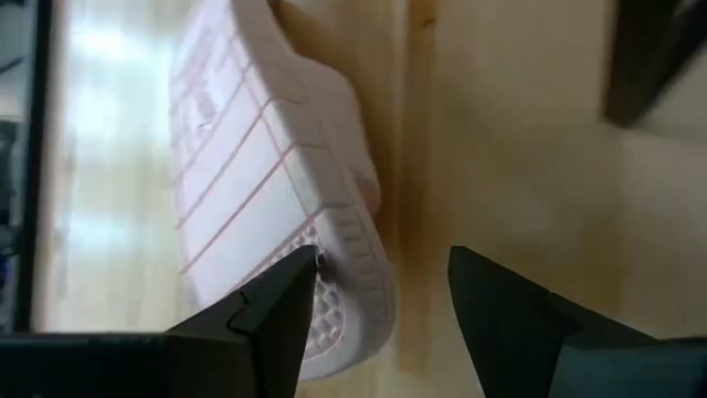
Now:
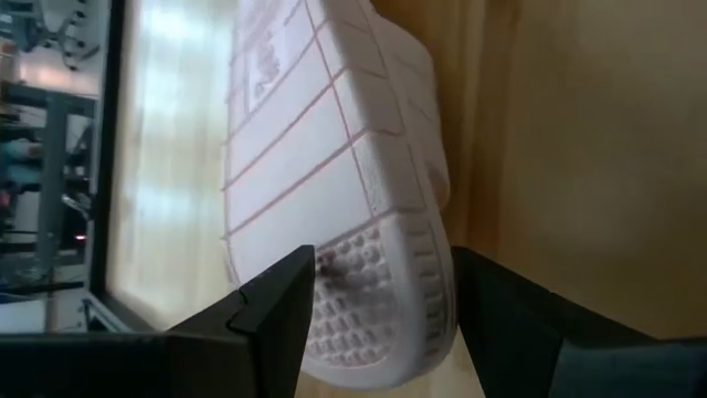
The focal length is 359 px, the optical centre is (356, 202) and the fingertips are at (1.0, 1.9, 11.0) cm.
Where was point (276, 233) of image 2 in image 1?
[230, 255]
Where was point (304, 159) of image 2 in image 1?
[245, 184]
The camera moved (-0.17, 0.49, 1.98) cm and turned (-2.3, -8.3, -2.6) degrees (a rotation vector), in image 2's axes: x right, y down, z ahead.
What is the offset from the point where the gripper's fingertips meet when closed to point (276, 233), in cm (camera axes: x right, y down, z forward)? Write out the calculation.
In image 1: (230, 255)
Lens distortion: small
Corrected for the turn = (230, 255) rotated by (2.3, 8.3, 2.6) degrees = (285, 234)
Shift in x = 285 - 276 = 9 px, too small to triangulate
Estimated depth ~ 13.3 cm
Right of the camera = (x - centre x) * depth / focal length = (276 - 356) * 13.3 / 359 = -3.0 cm
Down from the camera = (y - centre y) * depth / focal length = (233 - 202) * 13.3 / 359 = 1.1 cm
Offset = (right, down, depth) - fingertips = (-3.0, 1.1, 13.3) - (1.0, 1.9, 11.0) = (-4.0, -0.8, 2.3) cm
Would the fingertips close on that exact spot? no
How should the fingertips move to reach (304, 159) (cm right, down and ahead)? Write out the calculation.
In image 1: (245, 184)
Lens distortion: small
Corrected for the turn = (245, 184) rotated by (2.3, 8.3, 2.6) degrees = (301, 167)
Shift in y = 167 - 159 = 8 px, too small to triangulate
Estimated depth ~ 12.5 cm
Right of the camera = (x - centre x) * depth / focal length = (304 - 356) * 12.5 / 359 = -1.8 cm
Down from the camera = (y - centre y) * depth / focal length = (159 - 202) * 12.5 / 359 = -1.5 cm
Offset = (right, down, depth) - fingertips = (-1.8, -1.5, 12.5) - (1.0, 1.9, 11.0) = (-2.8, -3.4, 1.5) cm
Would the fingertips close on that exact spot? no
